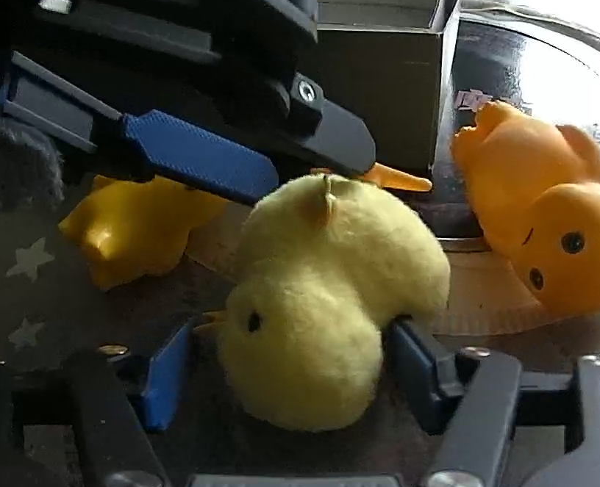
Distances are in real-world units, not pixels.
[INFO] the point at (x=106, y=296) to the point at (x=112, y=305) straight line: 6 millimeters.
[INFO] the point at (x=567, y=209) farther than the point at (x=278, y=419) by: 27 millimeters.
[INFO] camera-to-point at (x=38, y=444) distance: 162 millimeters.
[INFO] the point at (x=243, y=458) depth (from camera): 159 millimeters.
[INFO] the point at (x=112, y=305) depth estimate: 207 millimeters.
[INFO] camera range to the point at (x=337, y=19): 369 millimeters.
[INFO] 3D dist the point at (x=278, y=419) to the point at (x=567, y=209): 106 millimeters.
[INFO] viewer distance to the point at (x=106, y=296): 211 millimeters.
